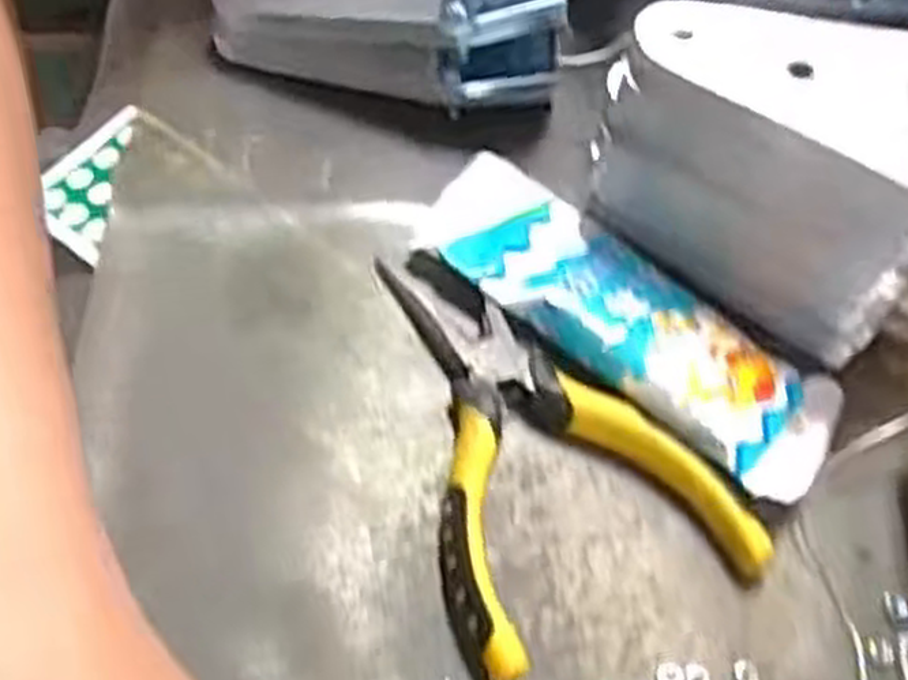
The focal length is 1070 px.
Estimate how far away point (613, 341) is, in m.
0.354
